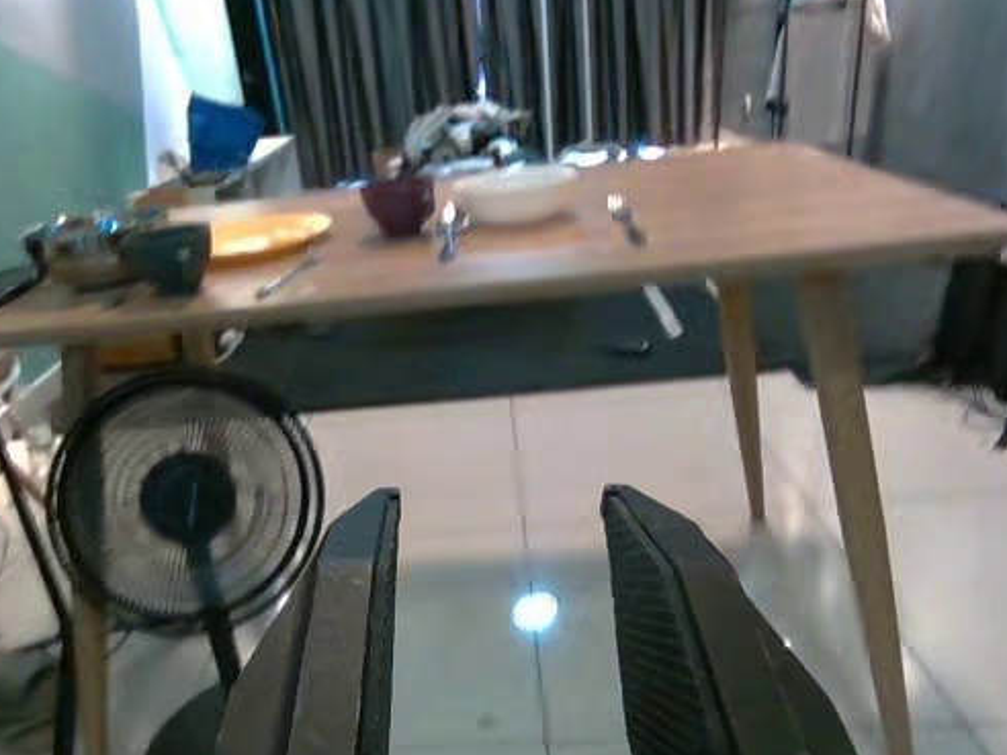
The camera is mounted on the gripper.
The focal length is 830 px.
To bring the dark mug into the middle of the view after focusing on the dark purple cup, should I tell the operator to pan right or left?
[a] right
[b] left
b
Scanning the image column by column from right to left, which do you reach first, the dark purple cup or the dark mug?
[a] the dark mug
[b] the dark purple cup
b
